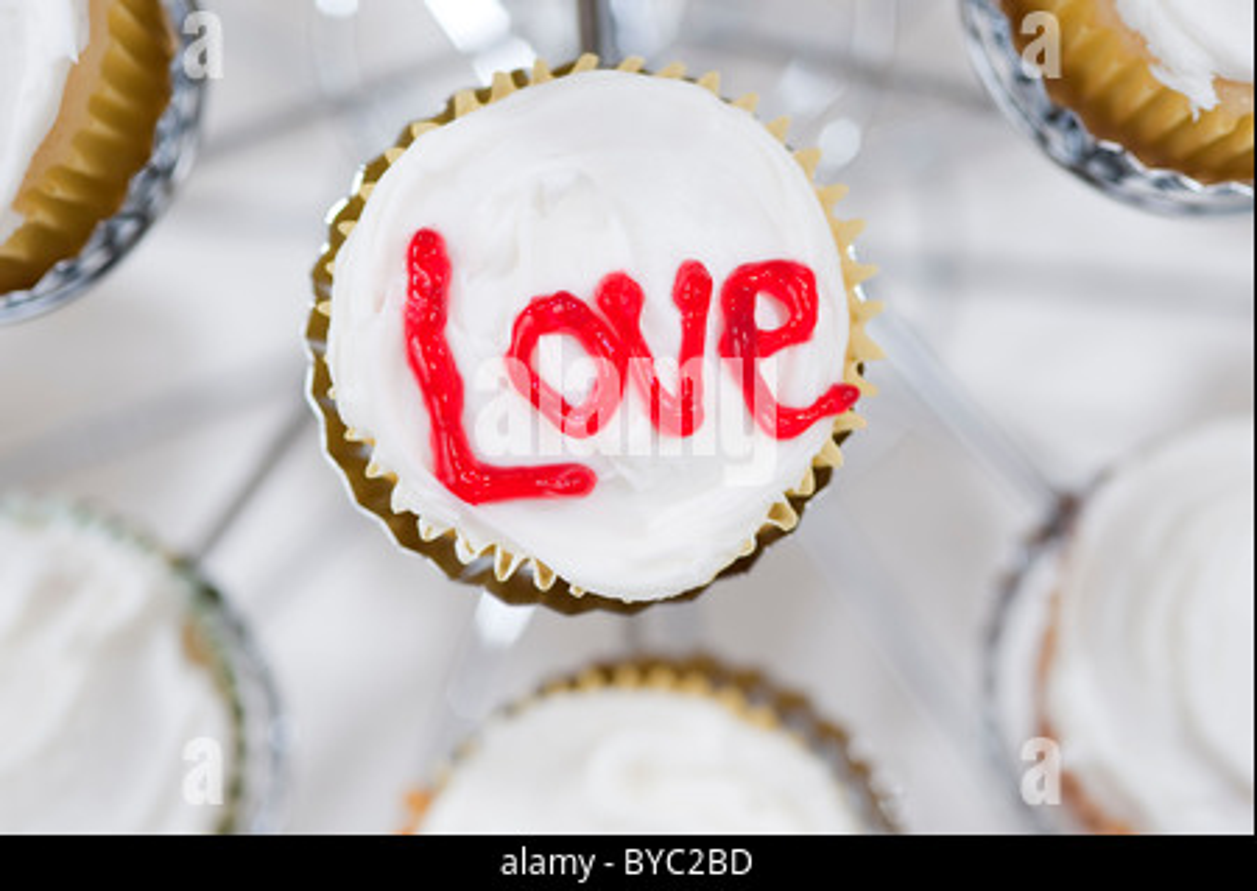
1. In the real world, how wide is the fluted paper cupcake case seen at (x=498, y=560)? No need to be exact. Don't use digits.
seven centimetres
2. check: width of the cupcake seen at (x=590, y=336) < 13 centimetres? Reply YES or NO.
YES
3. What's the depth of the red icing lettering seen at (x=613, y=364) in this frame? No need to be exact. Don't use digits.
twenty-five centimetres
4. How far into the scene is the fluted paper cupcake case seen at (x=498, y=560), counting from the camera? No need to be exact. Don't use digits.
twenty-six centimetres
